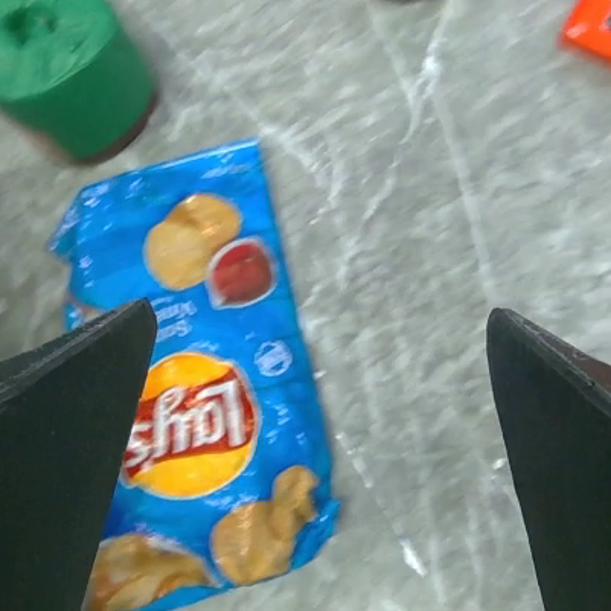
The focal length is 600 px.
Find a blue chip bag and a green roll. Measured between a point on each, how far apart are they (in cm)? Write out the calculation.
Blue chip bag: at (223, 503), depth ≈ 39.0 cm
Green roll: at (40, 43), depth ≈ 40.6 cm
Offset across the image ≈ 33.5 cm
Depth offset = 40.6 - 39.0 = 1.6 cm
Straight-line distance = √(offset across the image² + depth offset²) = √(33.5² + 1.6²) = 33.5 cm
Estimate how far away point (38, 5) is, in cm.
41.8
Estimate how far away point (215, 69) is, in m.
0.528
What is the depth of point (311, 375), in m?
0.433
